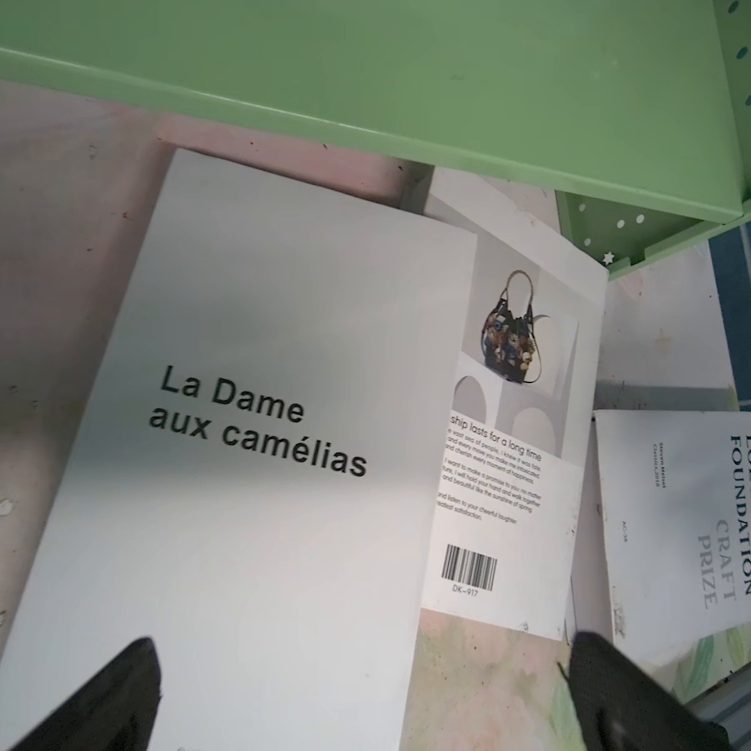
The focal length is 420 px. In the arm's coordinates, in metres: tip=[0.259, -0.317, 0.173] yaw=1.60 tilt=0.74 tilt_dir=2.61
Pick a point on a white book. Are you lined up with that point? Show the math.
White book: at (235, 538)
Where the gripper would land if it went straight down: (255, 565)
Gap right in the picture ≈ -0.009 m
Gap up in the picture ≈ 0.011 m
Picture right, in the arm's axes = (cos(yaw), sin(yaw)) = (cos(1.60), sin(1.60)) = (-0.029, 1.000)
Picture up, in the arm's axes = (-sin(yaw), cos(yaw)) = (-1.000, -0.029)
Move = gap right * picture right + gap up * picture up = -0.009 * (-0.029, 1.000) + 0.011 * (-1.000, -0.029) = (-0.011, -0.009) m
Target = tip + move = (0.259, -0.317) + (-0.011, -0.009) = (0.248, -0.326) m
Length of the move = sqrt((-0.011)^2 + (-0.009)^2) = 0.014 m
Lined up (within 0.02 m)? 0.014 < 0.02, so yes
